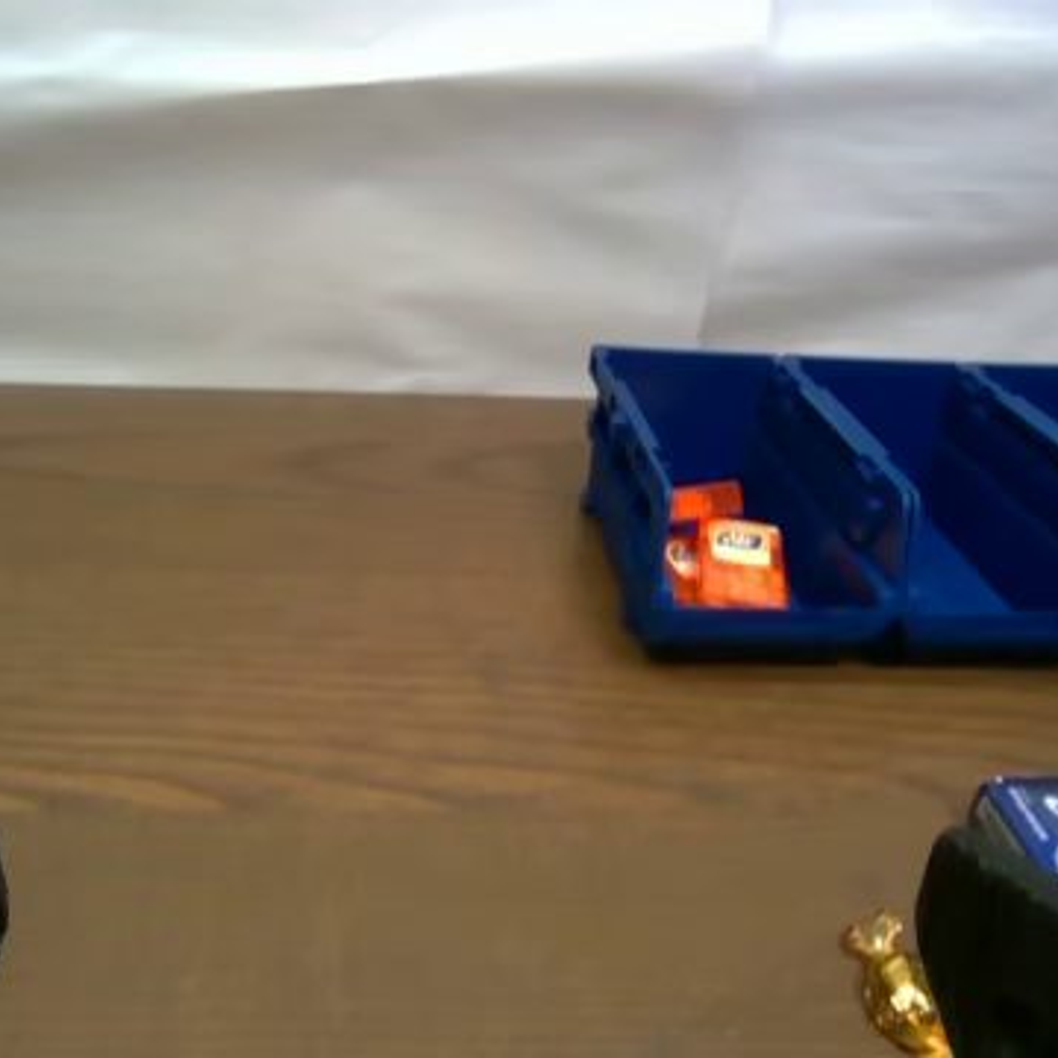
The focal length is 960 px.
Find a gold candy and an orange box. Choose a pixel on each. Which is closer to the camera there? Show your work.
Gold candy: pixel (894, 994), depth ≈ 26.9 cm
Orange box: pixel (739, 545), depth ≈ 41.5 cm
Comparison: 26.9 < 41.5
Answer: gold candy
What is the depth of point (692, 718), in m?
0.372
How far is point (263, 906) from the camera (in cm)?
28.9
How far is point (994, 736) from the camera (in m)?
0.371
